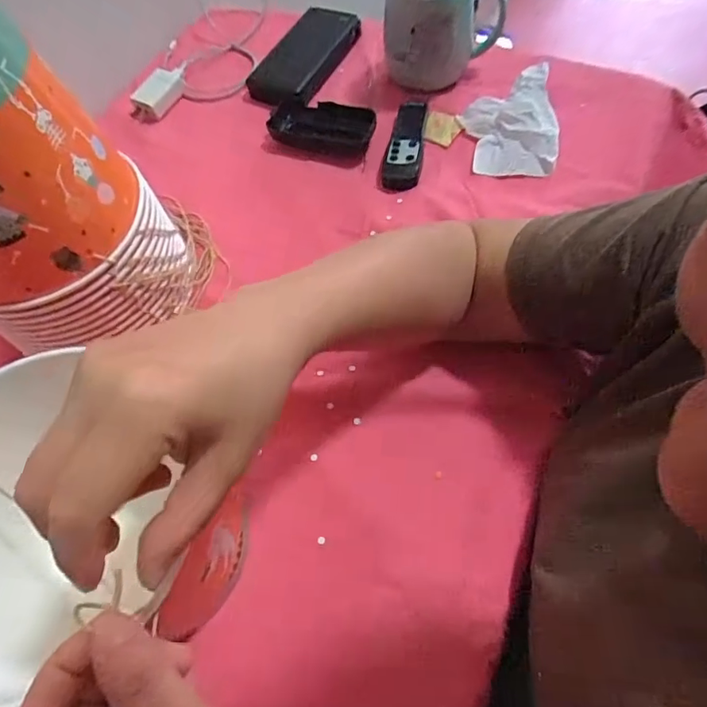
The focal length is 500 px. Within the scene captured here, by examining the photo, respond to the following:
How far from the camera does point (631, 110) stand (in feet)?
1.683

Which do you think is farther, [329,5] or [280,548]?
[329,5]

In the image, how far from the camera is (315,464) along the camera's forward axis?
1.204 feet

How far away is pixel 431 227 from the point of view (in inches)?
13.93

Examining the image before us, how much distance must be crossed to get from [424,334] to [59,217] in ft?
0.833

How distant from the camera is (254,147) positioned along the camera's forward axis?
537 millimetres

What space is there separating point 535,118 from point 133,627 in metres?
0.510

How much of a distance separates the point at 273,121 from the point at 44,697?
0.503 m

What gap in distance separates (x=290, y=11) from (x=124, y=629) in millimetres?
700

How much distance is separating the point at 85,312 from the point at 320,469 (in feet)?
0.671

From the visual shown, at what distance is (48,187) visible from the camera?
300 mm

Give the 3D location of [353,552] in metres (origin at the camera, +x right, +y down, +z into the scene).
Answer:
(0.000, 0.137, 0.344)

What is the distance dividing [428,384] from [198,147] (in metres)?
0.378

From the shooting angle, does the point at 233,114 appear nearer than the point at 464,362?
No

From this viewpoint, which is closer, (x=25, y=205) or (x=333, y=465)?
(x=25, y=205)

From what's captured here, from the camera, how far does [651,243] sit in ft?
1.020

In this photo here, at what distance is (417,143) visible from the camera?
1.618 ft

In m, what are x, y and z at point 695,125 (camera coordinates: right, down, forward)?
(0.345, -0.229, 0.505)

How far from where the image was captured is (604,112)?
20.42 inches

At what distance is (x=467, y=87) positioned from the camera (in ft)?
1.798

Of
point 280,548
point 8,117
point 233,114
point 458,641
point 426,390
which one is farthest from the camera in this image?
point 233,114

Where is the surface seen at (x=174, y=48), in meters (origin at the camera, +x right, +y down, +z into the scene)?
(-0.230, -0.391, 0.643)

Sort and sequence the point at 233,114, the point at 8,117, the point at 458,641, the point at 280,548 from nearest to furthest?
1. the point at 8,117
2. the point at 458,641
3. the point at 280,548
4. the point at 233,114
